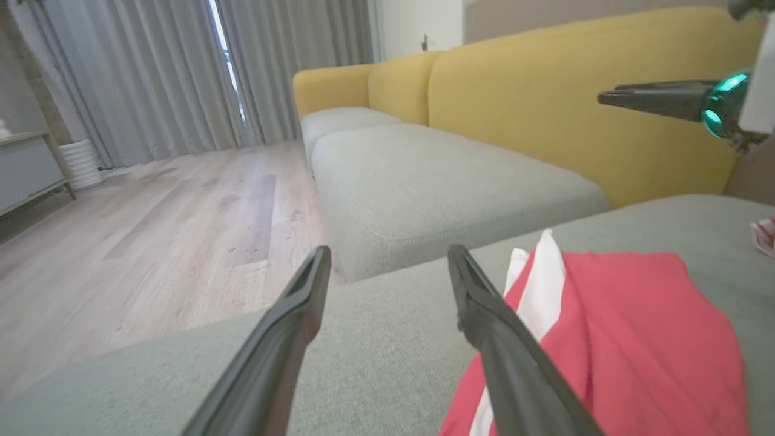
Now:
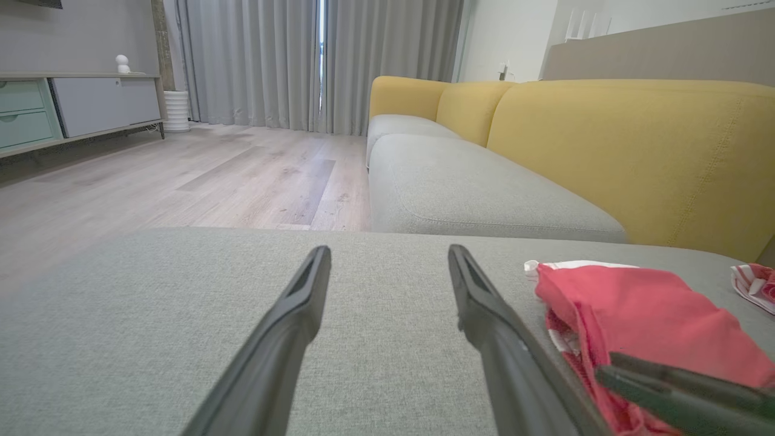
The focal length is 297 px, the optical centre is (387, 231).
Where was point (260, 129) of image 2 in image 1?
[184, 159]
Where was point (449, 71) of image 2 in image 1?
[369, 50]
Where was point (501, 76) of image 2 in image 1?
[423, 46]
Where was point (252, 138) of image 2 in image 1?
[177, 172]
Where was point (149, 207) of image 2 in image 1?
[75, 291]
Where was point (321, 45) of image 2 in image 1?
[225, 52]
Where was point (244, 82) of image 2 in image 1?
[150, 112]
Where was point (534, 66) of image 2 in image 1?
[455, 29]
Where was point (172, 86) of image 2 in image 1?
[67, 138]
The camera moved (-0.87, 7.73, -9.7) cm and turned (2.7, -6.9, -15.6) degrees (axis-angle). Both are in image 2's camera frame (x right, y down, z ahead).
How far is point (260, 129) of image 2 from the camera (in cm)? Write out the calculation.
Same point in image 1: (184, 159)
Lens distortion: small
Corrected for the turn = (184, 159) rotated by (-2.7, 6.9, 15.6) degrees = (257, 135)
Shift in y = 135 - 129 = 6 px, too small to triangulate
Depth ≈ 323.4 cm
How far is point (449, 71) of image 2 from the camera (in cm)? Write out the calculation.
Same point in image 1: (369, 50)
Lens distortion: small
Corrected for the turn = (369, 50) rotated by (-2.7, 6.9, 15.6) degrees = (451, 73)
Shift in x = 451 - 449 = 2 px, too small to triangulate
Depth ≈ 330.4 cm
